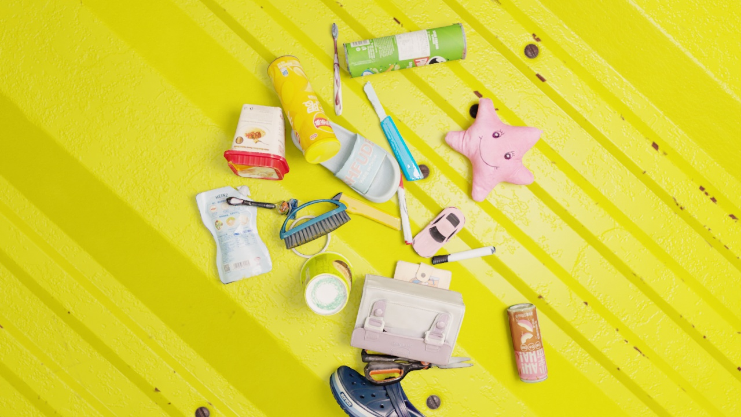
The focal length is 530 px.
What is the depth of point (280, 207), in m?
1.043
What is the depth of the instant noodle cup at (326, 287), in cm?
101.5
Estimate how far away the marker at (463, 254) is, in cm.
107.5
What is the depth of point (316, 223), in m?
1.012
